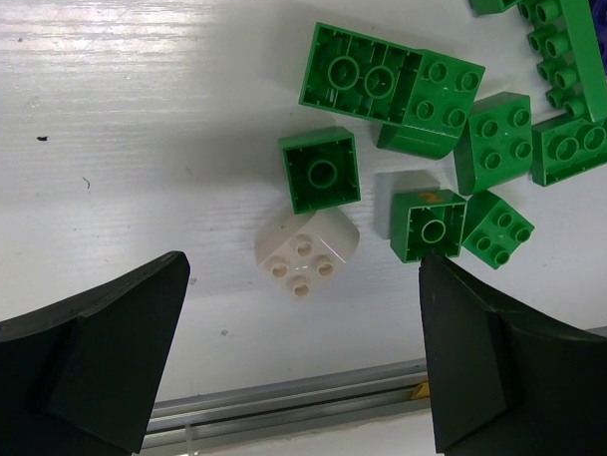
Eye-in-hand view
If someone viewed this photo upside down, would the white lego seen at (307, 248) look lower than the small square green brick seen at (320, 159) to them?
no

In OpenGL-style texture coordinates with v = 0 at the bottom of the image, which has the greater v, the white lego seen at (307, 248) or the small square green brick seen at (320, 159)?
the small square green brick

